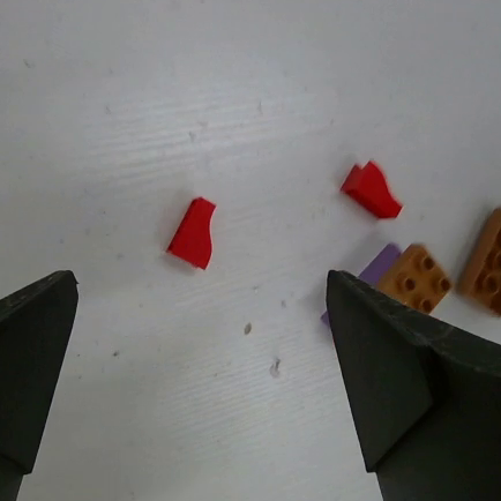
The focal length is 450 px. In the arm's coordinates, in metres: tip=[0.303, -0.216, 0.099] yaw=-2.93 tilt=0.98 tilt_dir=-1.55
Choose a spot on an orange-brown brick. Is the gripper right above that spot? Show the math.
Orange-brown brick: at (416, 276)
Spot straight below the gripper: (159, 273)
Offset right in the image ≈ 0.133 m
Offset up in the image ≈ -0.003 m
Image right, in the arm's axes = (cos(yaw), sin(yaw)) = (cos(-2.93), sin(-2.93)) = (-0.978, -0.210)
Image up, in the arm's axes = (-sin(yaw), cos(yaw)) = (0.210, -0.978)
Move = offset right × image right + offset up × image up = 0.133 × (-0.978, -0.210) + (-0.003) × (0.210, -0.978) = (-0.131, -0.025) m
Goal = tip + move = (0.303, -0.216) + (-0.131, -0.025) = (0.172, -0.241) m
Distance to move = √((-0.131)² + (-0.025)²) = 0.133 m
Lined up (within 0.02 m)? 0.133 ≥ 0.02, so no
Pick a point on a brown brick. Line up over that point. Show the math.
Brown brick: at (499, 252)
Spot straight below the gripper: (159, 273)
Offset right in the image ≈ 0.212 m
Offset up in the image ≈ 0.010 m
Image right, in the arm's axes = (cos(yaw), sin(yaw)) = (cos(-2.93), sin(-2.93)) = (-0.978, -0.210)
Image up, in the arm's axes = (-sin(yaw), cos(yaw)) = (0.210, -0.978)
Move = offset right × image right + offset up × image up = 0.212 × (-0.978, -0.210) + 0.010 × (0.210, -0.978) = (-0.205, -0.054) m
Goal = tip + move = (0.303, -0.216) + (-0.205, -0.054) = (0.098, -0.270) m
Distance to move = √((-0.205)² + (-0.054)²) = 0.212 m
Lined up to begin with (within 0.02 m)? 0.212 ≥ 0.02, so no
